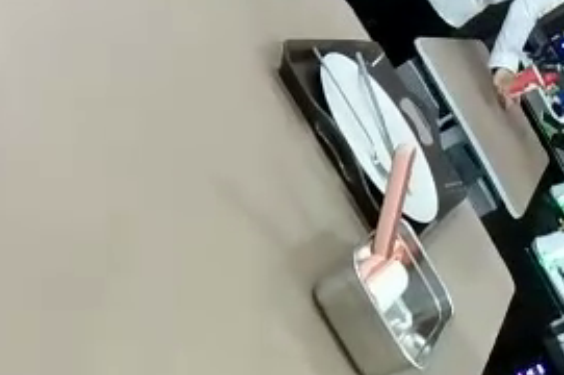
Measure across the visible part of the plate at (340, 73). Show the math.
True size ≈ 26.1 cm
Edge pixels: (332, 52), (429, 222)
Size in pixels = √((429 - 332)² + (222 - 52)²) = 196 px
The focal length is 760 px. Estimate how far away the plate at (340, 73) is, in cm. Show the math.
Distance = focal length · true size / size in pixels = 760 · 26.1 / 196 = 101.2 cm
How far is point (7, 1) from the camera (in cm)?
51.0
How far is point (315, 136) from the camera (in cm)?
85.7
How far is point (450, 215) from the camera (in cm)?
114.6
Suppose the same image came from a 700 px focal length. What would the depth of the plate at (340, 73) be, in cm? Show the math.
Distance = focal length · true size / size in pixels = 700 · 26.1 / 196 = 93.2 cm
